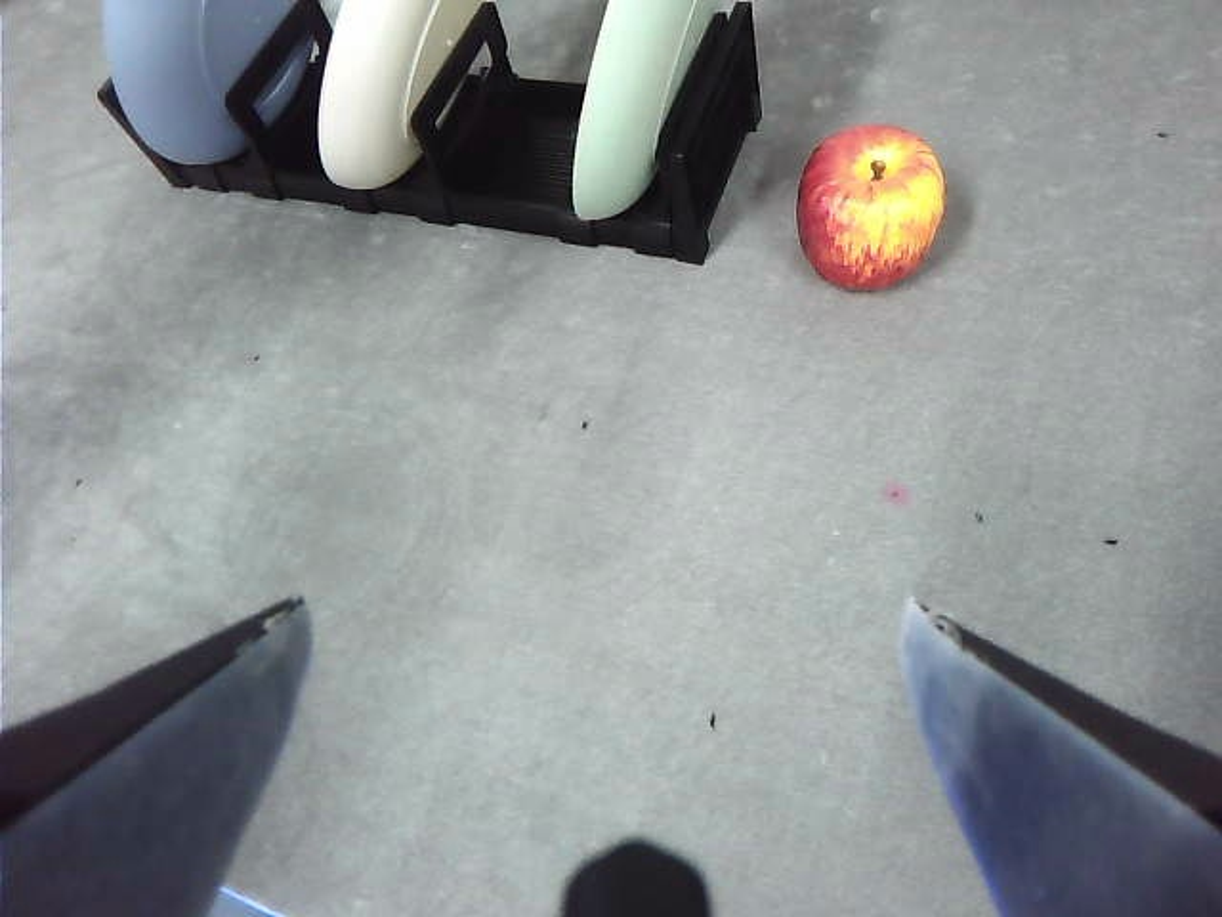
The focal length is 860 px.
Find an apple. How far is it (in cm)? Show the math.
Location: (873, 209)
Endpoints: (871, 125), (871, 289)
Apparent size = 289 − 125 = 164 px
Actual size ≈ 7.8 cm
Depth = focal length × actual size ÷ apparent size = 860 × 7.8 ÷ 164 = 40.9 cm
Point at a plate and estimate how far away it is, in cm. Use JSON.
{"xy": [380, 85], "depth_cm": 42.0}
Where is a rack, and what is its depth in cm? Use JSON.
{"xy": [516, 165], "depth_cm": 54.3}
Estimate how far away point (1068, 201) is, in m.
0.453
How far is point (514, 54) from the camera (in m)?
0.609
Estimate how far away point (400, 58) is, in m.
0.418
